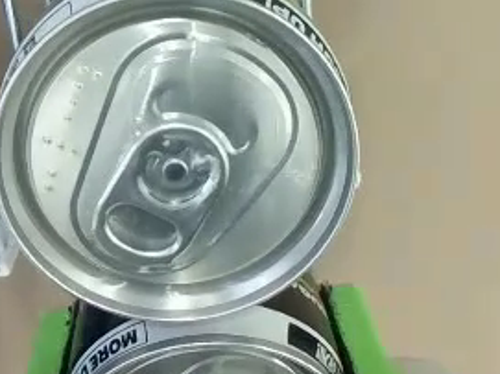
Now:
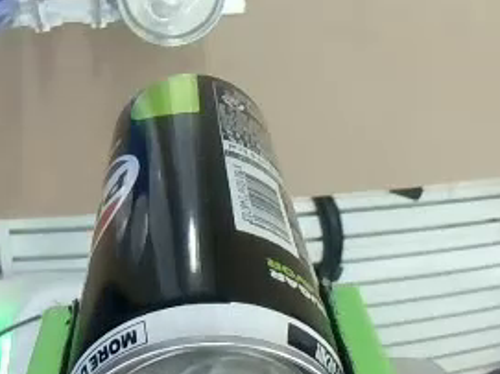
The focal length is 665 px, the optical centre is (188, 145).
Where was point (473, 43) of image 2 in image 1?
out of view
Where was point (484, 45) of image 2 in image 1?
out of view
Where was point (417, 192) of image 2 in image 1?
out of view
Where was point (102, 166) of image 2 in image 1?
out of view
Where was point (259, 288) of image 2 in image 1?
on the gripper
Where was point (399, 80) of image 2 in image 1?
out of view
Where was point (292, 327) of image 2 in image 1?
on the gripper
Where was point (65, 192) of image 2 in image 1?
out of view
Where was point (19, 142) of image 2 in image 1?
out of view
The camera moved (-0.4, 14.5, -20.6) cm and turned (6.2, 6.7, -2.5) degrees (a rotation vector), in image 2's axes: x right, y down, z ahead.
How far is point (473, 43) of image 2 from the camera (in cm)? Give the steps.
Match in image 1: out of view, so can't triangulate
Depth ~ 50.3 cm
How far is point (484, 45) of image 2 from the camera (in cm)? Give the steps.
Match in image 1: out of view, so can't triangulate
Depth ~ 50.4 cm
